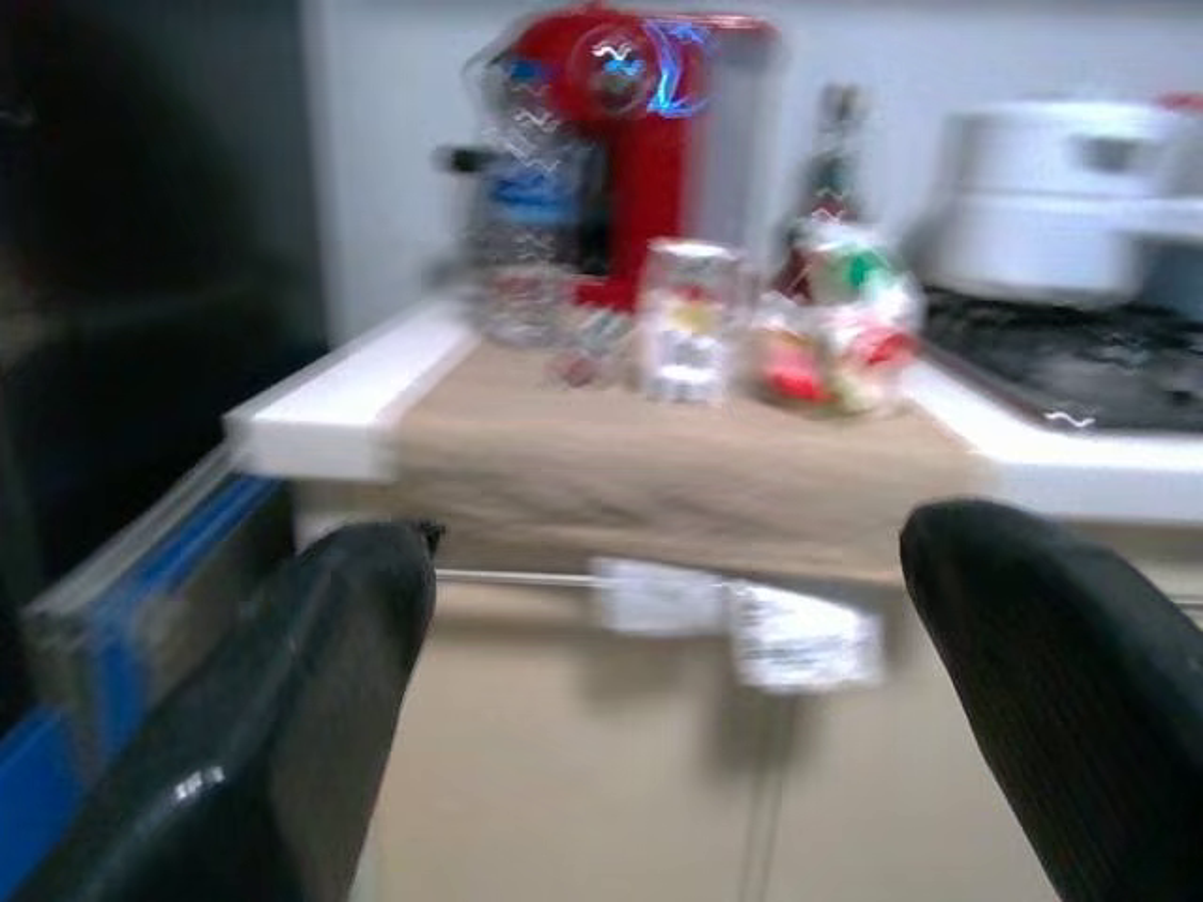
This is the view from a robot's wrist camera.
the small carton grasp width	6.5 cm
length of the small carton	10.4 cm
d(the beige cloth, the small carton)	10.7 cm
